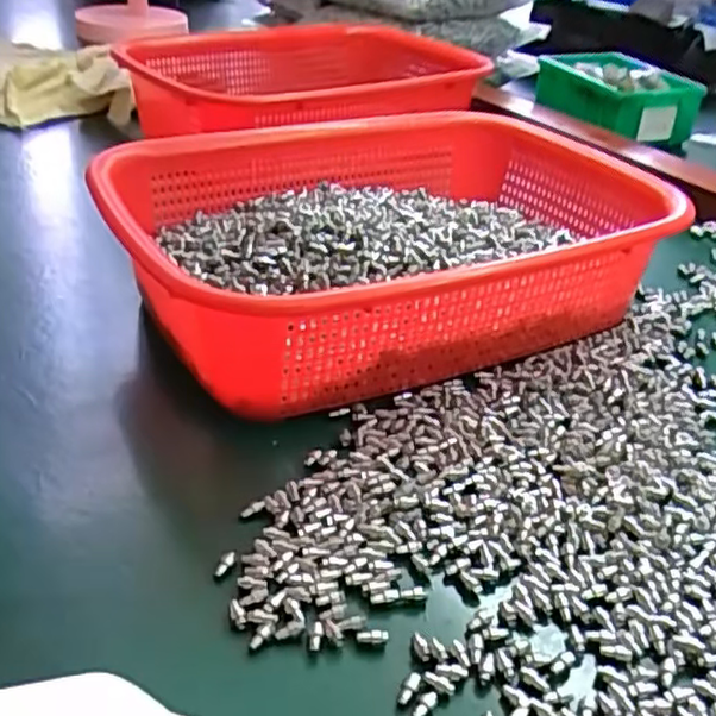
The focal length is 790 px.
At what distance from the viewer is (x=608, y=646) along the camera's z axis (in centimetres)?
25.7

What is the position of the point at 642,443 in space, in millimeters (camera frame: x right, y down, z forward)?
(125, 37, 346)

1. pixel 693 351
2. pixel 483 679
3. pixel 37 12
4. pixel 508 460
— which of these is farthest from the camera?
pixel 37 12

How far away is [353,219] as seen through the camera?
42.3 centimetres

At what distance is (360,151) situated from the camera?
0.51 m

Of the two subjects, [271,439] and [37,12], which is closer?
[271,439]

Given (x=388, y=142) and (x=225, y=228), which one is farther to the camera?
(x=388, y=142)

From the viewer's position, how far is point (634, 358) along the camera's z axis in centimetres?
40.9

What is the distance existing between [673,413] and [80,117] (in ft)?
1.90

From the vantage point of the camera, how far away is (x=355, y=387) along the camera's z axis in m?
0.35

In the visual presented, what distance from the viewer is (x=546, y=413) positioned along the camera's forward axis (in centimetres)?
36.2

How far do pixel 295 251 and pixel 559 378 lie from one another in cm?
14.4

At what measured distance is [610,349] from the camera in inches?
16.36

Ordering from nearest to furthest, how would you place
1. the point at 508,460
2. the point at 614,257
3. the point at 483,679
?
the point at 483,679 → the point at 508,460 → the point at 614,257

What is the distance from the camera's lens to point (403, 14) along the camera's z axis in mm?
812

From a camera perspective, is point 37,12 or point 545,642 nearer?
point 545,642

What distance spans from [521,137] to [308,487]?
30.5cm

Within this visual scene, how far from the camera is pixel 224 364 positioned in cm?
32.1

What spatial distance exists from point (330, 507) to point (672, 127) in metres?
0.59

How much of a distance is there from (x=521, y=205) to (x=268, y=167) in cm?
16.5

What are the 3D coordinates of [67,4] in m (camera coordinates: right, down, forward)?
(-0.455, -0.553, 1.240)

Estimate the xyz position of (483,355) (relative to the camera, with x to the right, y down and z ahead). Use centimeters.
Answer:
(6.1, -0.1, 38.4)

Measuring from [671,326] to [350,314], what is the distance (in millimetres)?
217
